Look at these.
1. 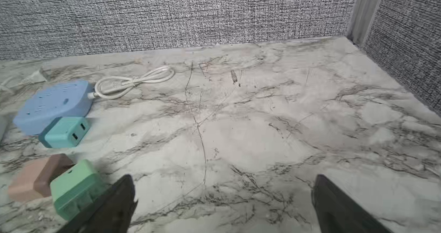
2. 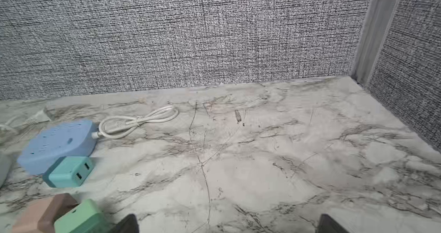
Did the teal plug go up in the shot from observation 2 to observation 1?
yes
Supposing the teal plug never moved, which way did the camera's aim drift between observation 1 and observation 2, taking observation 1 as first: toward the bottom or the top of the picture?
the top
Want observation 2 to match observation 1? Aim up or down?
down
